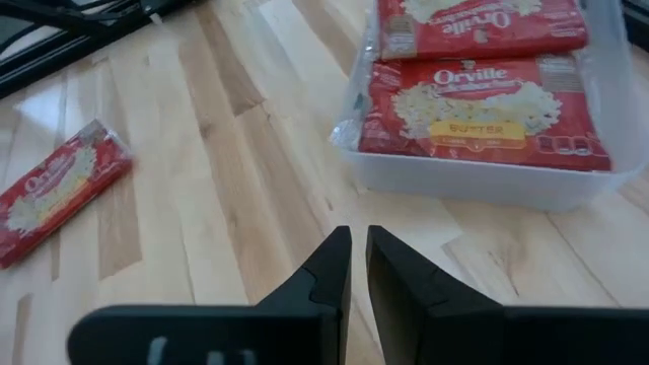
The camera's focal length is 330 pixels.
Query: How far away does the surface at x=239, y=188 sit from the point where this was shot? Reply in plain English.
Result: Its depth is about 322 millimetres.
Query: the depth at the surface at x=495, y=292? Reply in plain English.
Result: About 224 millimetres.
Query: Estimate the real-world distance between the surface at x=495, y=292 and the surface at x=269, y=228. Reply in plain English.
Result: My estimate is 183 millimetres.
